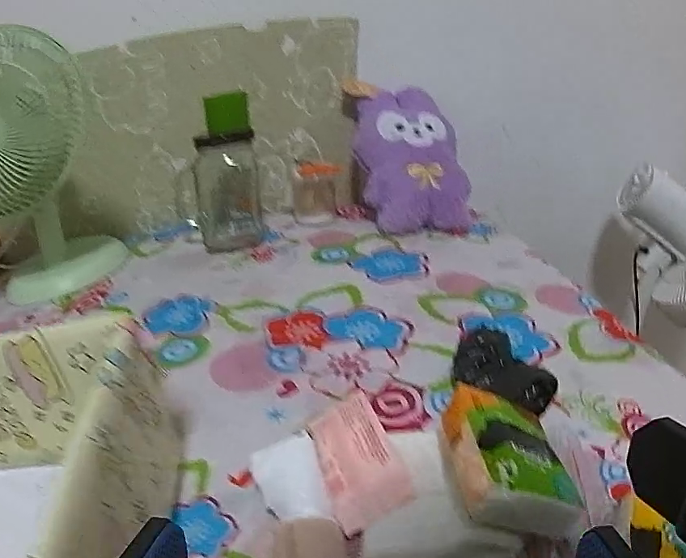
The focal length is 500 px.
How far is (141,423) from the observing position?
0.202 metres

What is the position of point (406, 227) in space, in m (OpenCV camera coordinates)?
(0.075, -0.063, 0.592)

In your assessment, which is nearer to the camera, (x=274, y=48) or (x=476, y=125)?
(x=274, y=48)

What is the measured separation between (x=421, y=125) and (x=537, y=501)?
0.527 metres

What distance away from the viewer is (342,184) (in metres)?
0.715

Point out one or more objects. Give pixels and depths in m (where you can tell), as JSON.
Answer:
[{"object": "pink packet", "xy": [364, 470], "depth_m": 0.226}, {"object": "purple plush", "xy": [414, 159], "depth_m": 0.592}, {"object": "black sock", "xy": [499, 369], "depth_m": 0.282}, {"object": "cream cartoon-print fabric box", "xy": [113, 434], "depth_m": 0.168}, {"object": "beige cloth", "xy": [303, 551], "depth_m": 0.188}, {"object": "glass jar", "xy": [226, 199]}]

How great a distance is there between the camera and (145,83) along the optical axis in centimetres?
60.6

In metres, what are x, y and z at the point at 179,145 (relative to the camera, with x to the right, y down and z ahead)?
(-0.224, -0.192, 0.650)

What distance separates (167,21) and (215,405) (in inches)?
20.98

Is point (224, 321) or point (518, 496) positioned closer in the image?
point (518, 496)

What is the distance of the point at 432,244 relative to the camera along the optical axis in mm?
565

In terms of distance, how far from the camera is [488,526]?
181 mm

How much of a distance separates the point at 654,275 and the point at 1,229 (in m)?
1.015

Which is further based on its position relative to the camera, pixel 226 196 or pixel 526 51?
pixel 526 51

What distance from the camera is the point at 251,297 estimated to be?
1.498 feet

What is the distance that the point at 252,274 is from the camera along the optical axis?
509mm

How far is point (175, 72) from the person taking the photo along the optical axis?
1.998ft

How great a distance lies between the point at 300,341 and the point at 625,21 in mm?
766
